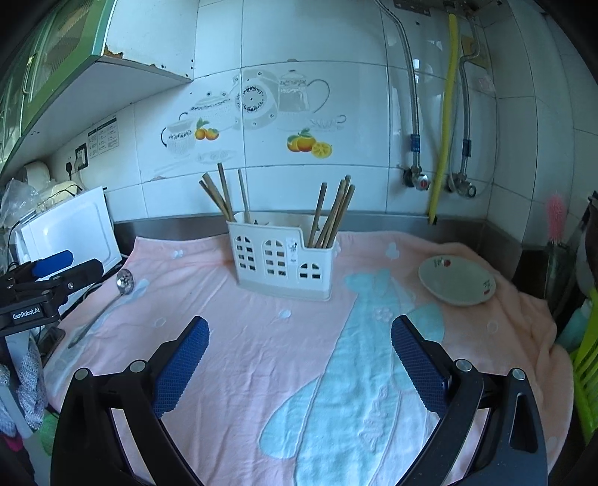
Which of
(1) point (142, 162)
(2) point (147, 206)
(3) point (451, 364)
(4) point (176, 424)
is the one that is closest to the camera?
(3) point (451, 364)

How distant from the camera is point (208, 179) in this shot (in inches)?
14.40

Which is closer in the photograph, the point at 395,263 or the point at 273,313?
the point at 273,313

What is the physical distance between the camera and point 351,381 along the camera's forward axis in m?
0.265

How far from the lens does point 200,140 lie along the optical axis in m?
0.471

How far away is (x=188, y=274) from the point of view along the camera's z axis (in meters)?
0.504

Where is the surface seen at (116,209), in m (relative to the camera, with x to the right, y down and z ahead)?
(-0.599, -0.146, 0.571)

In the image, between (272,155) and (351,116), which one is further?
(272,155)

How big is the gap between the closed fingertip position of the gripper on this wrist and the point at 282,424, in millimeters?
184

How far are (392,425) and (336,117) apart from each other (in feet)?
1.813

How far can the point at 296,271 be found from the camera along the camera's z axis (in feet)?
1.323

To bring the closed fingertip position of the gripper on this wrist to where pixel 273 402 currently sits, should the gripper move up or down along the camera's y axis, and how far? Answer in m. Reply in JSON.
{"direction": "down", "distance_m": 0.147}

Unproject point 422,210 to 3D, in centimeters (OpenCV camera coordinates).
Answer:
(31.0, -10.9, 50.9)

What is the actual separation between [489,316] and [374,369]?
10.26 inches

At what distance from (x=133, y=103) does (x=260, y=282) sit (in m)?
0.617

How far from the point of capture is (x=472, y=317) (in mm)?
327

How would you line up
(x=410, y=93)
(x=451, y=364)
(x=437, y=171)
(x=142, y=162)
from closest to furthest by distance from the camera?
(x=451, y=364) → (x=410, y=93) → (x=437, y=171) → (x=142, y=162)

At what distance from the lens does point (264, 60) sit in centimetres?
37.4

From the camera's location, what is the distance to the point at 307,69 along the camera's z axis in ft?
1.257

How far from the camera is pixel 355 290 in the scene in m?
0.446

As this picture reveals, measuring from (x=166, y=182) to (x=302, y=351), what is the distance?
1.757 ft

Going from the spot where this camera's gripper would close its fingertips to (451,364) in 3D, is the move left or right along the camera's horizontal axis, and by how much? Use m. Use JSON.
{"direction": "right", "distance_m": 0.056}

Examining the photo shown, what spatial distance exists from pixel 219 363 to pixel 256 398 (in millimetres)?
81

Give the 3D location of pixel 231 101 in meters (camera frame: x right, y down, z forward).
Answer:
(-0.152, -0.349, 0.425)

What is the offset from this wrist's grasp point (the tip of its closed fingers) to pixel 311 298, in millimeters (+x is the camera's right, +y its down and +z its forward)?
(23, 46, 294)

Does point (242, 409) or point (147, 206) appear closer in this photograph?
point (242, 409)

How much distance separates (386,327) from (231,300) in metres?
0.287
